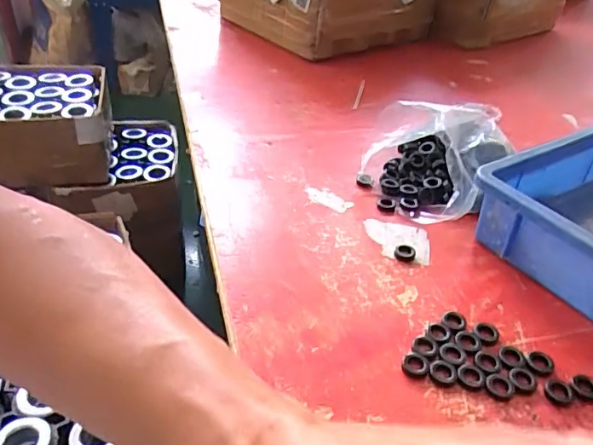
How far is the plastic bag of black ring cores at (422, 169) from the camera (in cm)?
57.6
